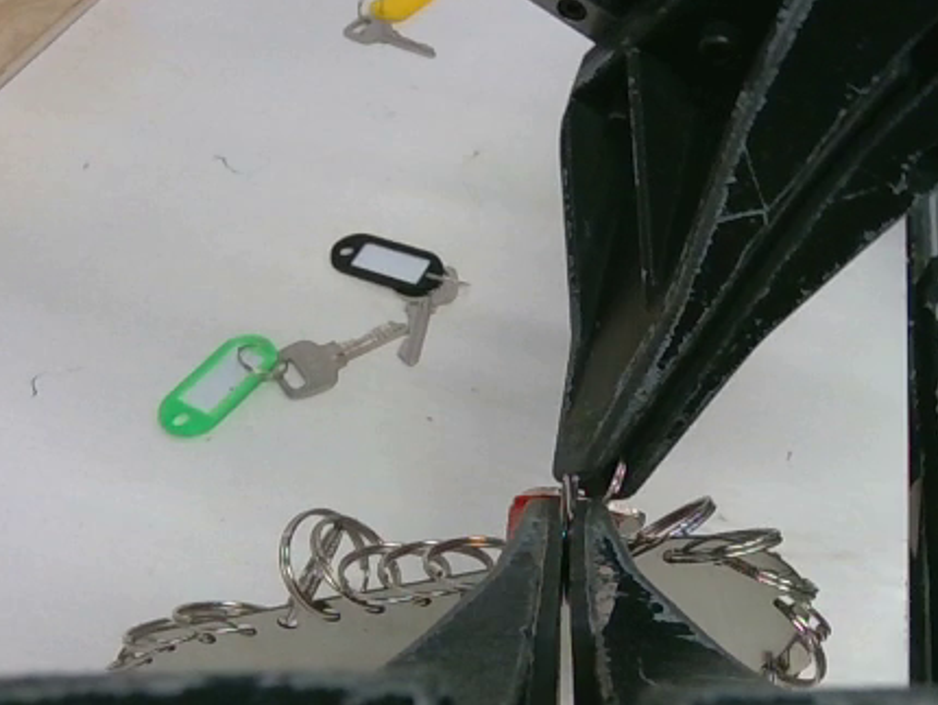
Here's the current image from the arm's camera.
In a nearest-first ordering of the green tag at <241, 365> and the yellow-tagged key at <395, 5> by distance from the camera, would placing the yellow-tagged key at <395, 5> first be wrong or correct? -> wrong
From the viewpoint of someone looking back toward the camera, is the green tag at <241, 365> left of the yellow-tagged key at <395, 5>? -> no
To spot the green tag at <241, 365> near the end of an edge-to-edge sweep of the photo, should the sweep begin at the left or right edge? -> right
